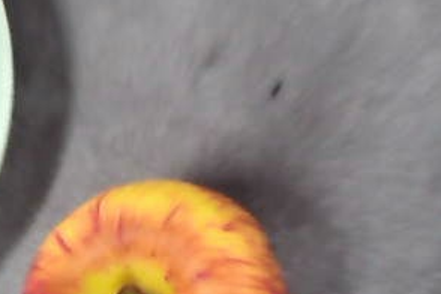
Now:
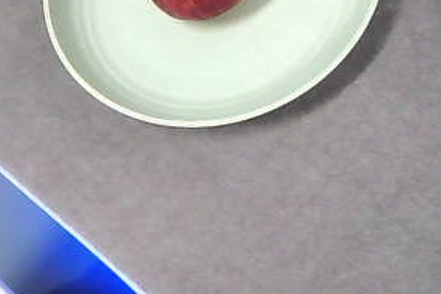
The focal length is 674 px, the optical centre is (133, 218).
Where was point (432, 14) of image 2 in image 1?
[122, 107]
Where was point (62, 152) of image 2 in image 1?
out of view
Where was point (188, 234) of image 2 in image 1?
out of view
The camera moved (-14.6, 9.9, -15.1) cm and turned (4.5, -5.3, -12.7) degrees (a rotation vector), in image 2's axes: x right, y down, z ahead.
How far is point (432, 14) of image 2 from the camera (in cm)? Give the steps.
In image 1: (122, 107)
Lens distortion: small
Without the rotation = (122, 107) rotated by (-4.5, 5.3, 12.7) degrees = (203, 167)
Disparity in x = 203 - 432 = -229 px
Pixels from centre = 203 - 133 = 70 px
Depth = (focal length * move right - pixels from centre * move ahead) / disparity = (674 * (-14.6) - 70 * (-15.1)) / (-229) = (-9840.4 - (-1057)) / (-229) = -8783.4 / (-229) = 38.4 cm
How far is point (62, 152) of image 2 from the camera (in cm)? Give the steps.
In image 1: out of view, so can't triangulate
Depth by eye ≈ 41.6 cm
